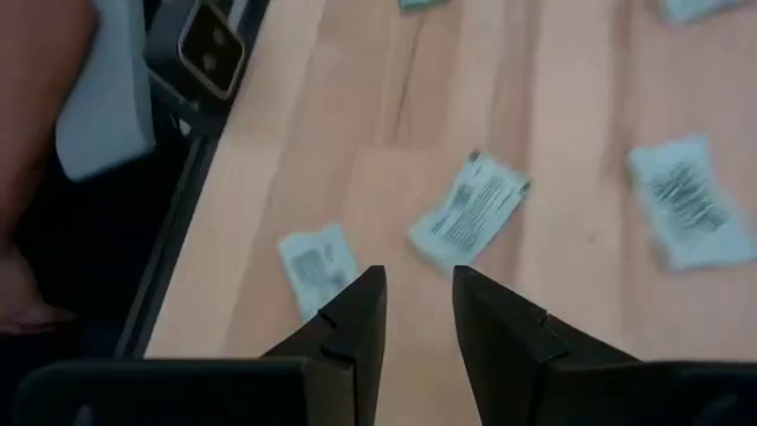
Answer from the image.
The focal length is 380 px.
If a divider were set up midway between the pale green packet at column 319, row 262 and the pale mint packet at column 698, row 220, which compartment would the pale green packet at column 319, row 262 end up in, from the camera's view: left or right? Left
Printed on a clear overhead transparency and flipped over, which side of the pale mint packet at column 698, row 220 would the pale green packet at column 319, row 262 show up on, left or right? Right
